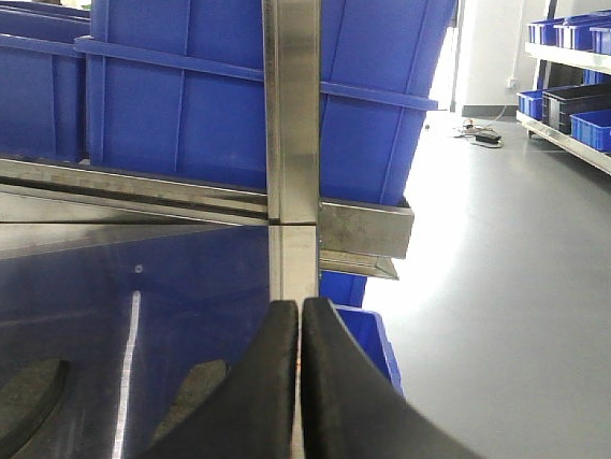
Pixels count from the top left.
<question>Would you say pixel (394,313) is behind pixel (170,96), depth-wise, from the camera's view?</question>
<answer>yes</answer>
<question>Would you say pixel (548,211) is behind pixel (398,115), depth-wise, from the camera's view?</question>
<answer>yes</answer>
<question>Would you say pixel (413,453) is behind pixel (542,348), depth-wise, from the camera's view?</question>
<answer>no</answer>
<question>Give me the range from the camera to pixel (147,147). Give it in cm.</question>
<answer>72.0</answer>
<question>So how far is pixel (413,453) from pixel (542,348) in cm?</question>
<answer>209.1</answer>
